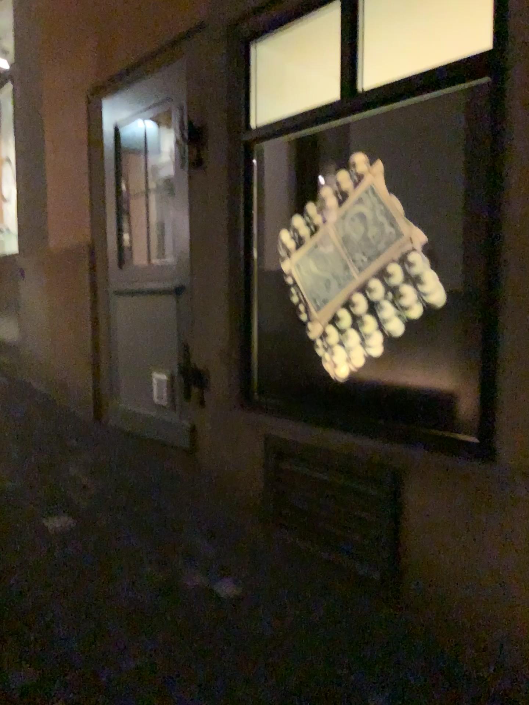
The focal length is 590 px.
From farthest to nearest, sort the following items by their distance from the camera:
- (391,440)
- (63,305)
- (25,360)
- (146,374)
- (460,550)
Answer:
(25,360), (63,305), (146,374), (391,440), (460,550)

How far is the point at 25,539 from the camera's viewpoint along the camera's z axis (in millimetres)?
2379

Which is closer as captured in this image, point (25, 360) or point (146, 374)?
point (146, 374)

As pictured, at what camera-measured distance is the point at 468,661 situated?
5.78 feet

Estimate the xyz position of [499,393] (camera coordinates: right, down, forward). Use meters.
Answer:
(0.69, 0.14, 1.72)

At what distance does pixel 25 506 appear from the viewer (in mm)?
2662

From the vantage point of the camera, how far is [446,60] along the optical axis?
256cm

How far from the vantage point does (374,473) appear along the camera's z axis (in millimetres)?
2039

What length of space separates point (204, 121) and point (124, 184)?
0.85 meters

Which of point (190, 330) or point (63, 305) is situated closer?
point (190, 330)

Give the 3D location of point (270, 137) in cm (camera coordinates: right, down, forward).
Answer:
(3, -86, 243)

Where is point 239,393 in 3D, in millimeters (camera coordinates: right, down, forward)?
(-106, 221, 2639)

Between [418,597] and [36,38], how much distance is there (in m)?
4.29

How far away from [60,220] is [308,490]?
273 centimetres

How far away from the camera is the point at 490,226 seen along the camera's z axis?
1735 mm

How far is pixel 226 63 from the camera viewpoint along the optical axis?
2.65 metres

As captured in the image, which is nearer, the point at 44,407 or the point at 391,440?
the point at 391,440

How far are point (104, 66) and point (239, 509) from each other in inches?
103

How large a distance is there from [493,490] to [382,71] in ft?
6.36

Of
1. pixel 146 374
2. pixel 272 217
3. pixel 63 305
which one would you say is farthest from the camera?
pixel 63 305

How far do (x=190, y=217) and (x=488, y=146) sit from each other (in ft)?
4.99

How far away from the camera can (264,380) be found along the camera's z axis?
264cm

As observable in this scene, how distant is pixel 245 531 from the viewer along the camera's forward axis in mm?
2518
